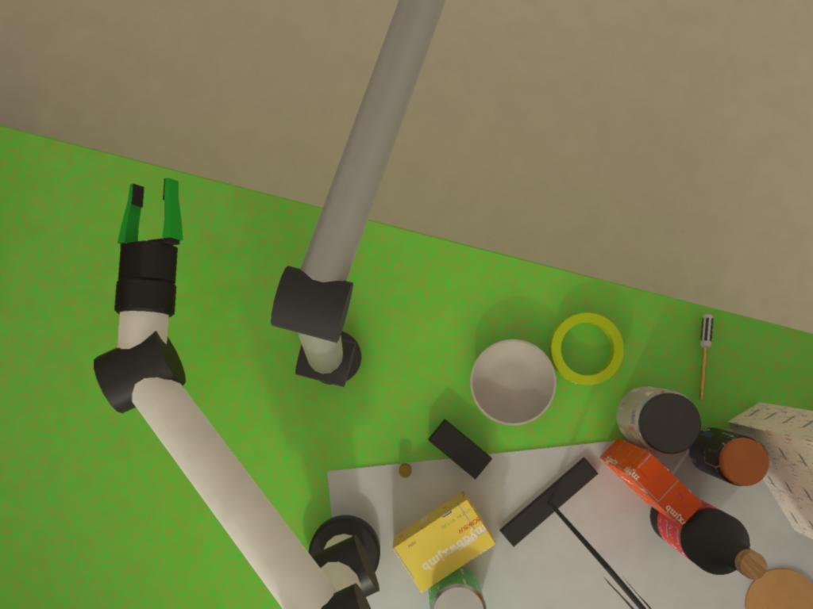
In the comparison between the spot at pixel [305, 556] and the screwdriver located at [706, 345], the closer to the camera is the spot at pixel [305, 556].
The camera sees the bottle located at [711, 541] at a depth of 1.12 meters.
Relative to the camera, the block located at [460, 449] sits at a depth of 1.32 meters.
The distance from the block located at [460, 449] to the screwdriver located at [706, 345] is 0.38 meters.
The depth gap between the spot at pixel [25, 605] and the farther spot at pixel [14, 36] is 0.67 meters.
Between the bottle located at [711, 541] and the bowl located at [513, 382], the distance is 0.36 meters.
The estimated depth of the bowl located at [513, 382] from the camera is 1.35 meters.
